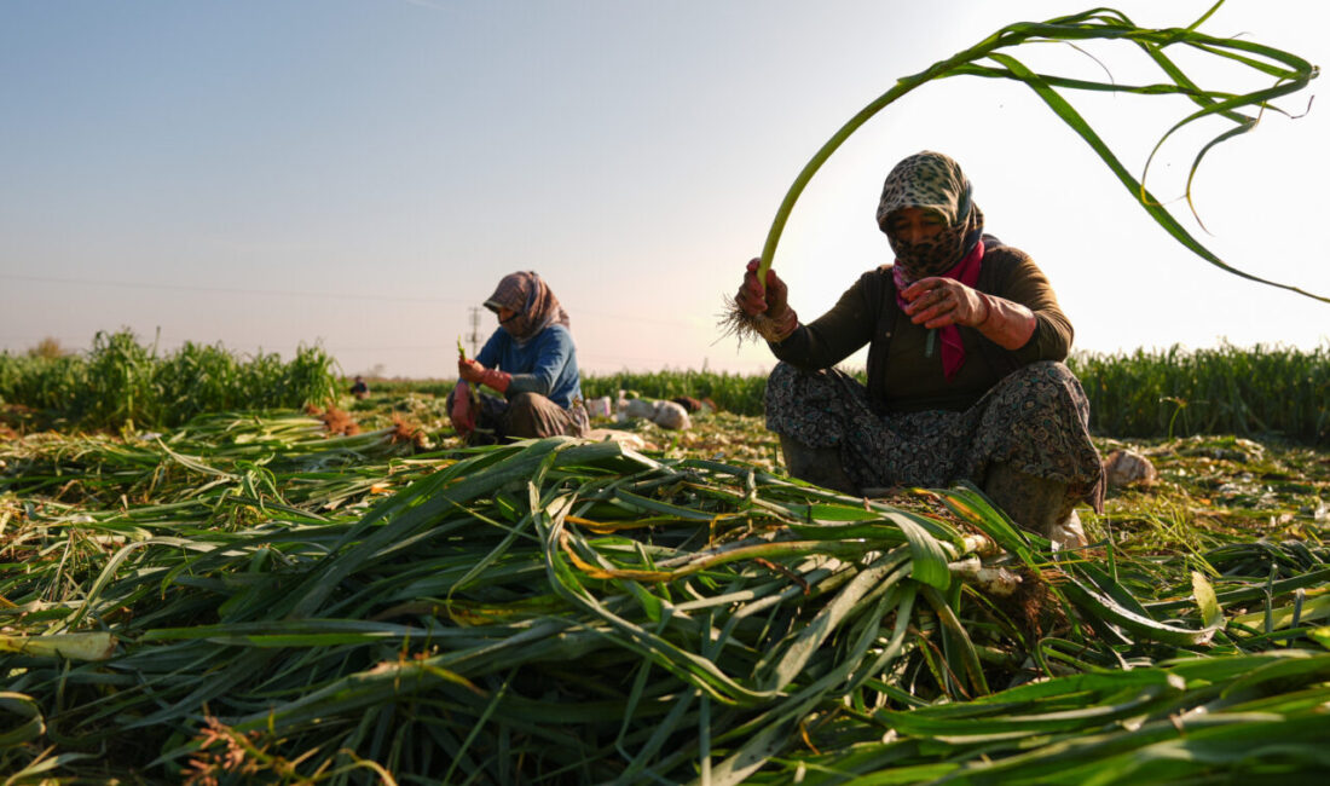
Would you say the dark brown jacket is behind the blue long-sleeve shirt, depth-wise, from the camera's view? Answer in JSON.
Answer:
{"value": false}
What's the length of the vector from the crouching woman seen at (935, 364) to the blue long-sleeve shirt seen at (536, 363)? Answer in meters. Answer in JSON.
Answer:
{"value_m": 1.57}
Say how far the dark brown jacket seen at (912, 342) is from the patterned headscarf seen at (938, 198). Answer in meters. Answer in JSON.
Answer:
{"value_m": 0.34}
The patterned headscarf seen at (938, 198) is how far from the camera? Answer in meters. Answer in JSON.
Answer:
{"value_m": 1.73}
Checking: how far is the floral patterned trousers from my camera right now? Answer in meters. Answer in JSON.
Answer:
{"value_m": 1.79}
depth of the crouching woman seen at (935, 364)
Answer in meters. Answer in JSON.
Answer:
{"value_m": 1.90}
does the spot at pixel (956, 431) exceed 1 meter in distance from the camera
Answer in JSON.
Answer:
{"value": true}
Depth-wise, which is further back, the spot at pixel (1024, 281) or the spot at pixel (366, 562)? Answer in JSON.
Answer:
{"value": "spot at pixel (1024, 281)"}
